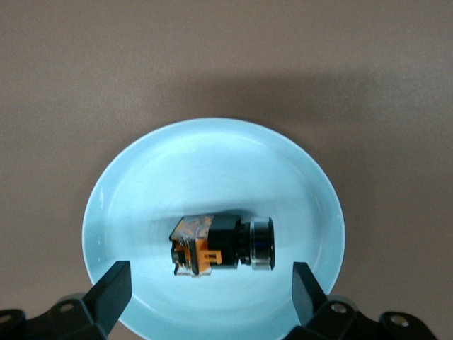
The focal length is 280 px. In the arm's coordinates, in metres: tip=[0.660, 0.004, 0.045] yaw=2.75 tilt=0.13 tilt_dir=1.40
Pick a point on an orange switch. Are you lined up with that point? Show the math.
Orange switch: pixel (221, 246)
Where the gripper would land: (212, 266)
Error right in the image ≈ 0.006 m
Error up in the image ≈ 0.014 m
Image right, in the arm's axes = (cos(yaw), sin(yaw)) = (cos(2.75), sin(2.75)) = (-0.924, 0.382)
Image up, in the arm's axes = (-sin(yaw), cos(yaw)) = (-0.382, -0.924)
Move = error right * image right + error up * image up = 0.006 * (-0.924, 0.382) + 0.014 * (-0.382, -0.924) = (-0.011, -0.011) m
New position = tip + move = (0.660, 0.004) + (-0.011, -0.011) = (0.649, -0.007) m
Distance to move = sqrt((-0.011)^2 + (-0.011)^2) = 0.016 m
Lined up (within 0.02 m)? 0.016 < 0.02, so yes
